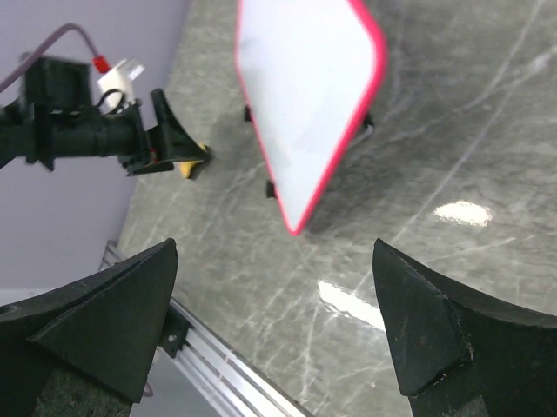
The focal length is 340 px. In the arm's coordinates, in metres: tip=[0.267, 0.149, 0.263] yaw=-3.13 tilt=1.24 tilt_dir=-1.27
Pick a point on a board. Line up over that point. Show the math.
Board: at (300, 113)
Spot straight below the gripper: (451, 275)
Offset right in the image ~ -0.096 m
Offset up in the image ~ 0.164 m
Image right, in the arm's axes = (cos(yaw), sin(yaw)) = (cos(-3.13), sin(-3.13)) = (-1.000, -0.012)
Image up, in the arm's axes = (-sin(yaw), cos(yaw)) = (0.012, -1.000)
Move = offset right * image right + offset up * image up = -0.096 * (-1.000, -0.012) + 0.164 * (0.012, -1.000) = (0.098, -0.163) m
Target = tip + move = (0.267, 0.149) + (0.098, -0.163) = (0.365, -0.014) m
Length of the move = sqrt(0.098**2 + (-0.163)**2) = 0.190 m
Lined up already (within 0.02 m)? 0.190 >= 0.02, so no
